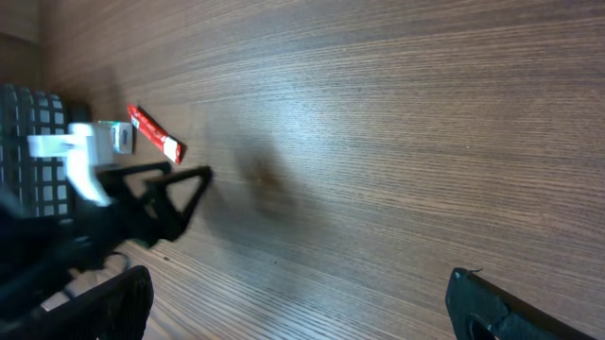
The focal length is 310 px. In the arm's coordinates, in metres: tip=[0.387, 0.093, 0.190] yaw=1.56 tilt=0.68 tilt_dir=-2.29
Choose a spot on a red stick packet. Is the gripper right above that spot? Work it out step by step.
Red stick packet: pixel (171, 146)
Spot straight below the gripper: (422, 208)
Error right in the image ~ -0.351 m
Error up in the image ~ 0.064 m
Image right, in the arm's axes = (cos(yaw), sin(yaw)) = (cos(1.56), sin(1.56)) = (0.011, 1.000)
Image up, in the arm's axes = (-sin(yaw), cos(yaw)) = (-1.000, 0.011)
Move = error right * image right + error up * image up = -0.351 * (0.011, 1.000) + 0.064 * (-1.000, 0.011) = (-0.068, -0.350) m
New position = tip + move = (0.387, 0.093) + (-0.068, -0.350) = (0.319, -0.257) m
Distance to move = sqrt((-0.068)**2 + (-0.350)**2) = 0.357 m
Lined up (within 0.02 m)? 0.357 >= 0.02, so no
